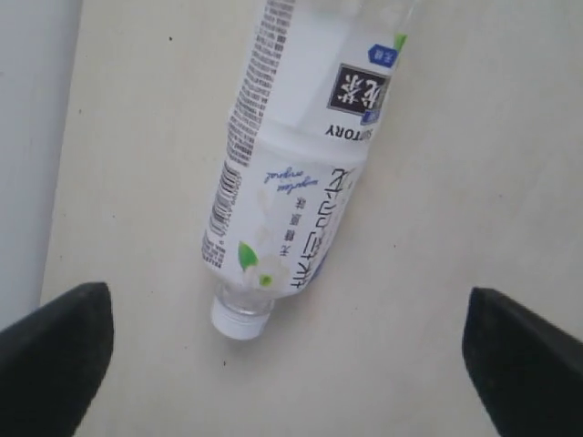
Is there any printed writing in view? Yes, there is printed writing in view.
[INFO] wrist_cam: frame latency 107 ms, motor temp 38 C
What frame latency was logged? 107 ms
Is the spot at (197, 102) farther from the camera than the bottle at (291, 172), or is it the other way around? spot at (197, 102)
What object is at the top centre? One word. Bottle
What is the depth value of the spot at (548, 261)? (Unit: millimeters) 193
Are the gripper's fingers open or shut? The gripper's fingers are open.
